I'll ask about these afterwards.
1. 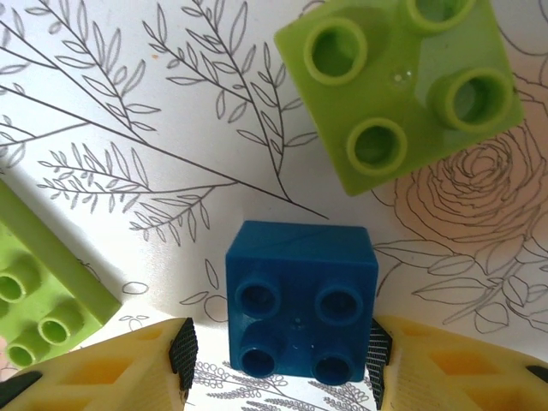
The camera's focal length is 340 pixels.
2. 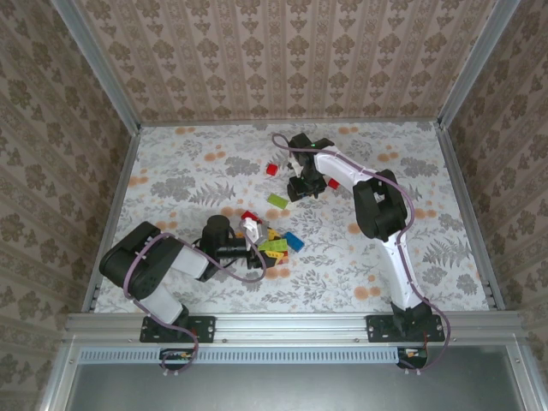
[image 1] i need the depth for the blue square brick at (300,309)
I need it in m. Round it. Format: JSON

{"answer_m": 0.07}

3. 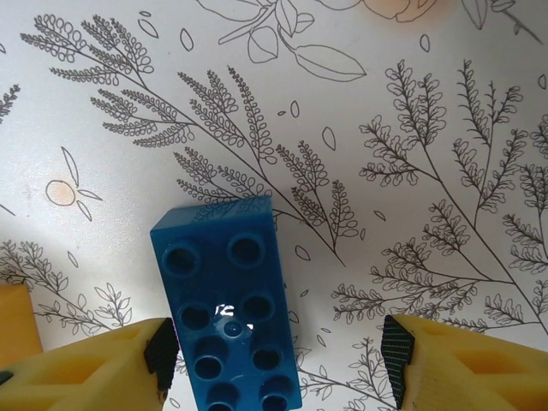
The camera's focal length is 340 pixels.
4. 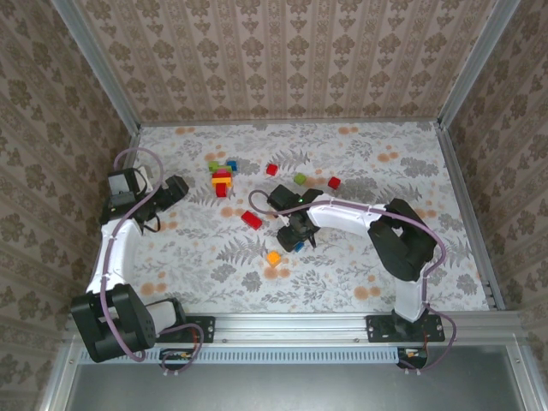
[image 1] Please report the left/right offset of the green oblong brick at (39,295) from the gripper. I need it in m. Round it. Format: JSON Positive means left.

{"left_m": 0.07}

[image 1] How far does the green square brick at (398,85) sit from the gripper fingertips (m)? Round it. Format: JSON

{"answer_m": 0.07}

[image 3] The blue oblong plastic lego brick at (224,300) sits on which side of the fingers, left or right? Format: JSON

{"answer": "left"}

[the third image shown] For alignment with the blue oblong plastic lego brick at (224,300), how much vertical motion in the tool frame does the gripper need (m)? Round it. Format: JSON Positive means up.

{"up_m": 0.01}

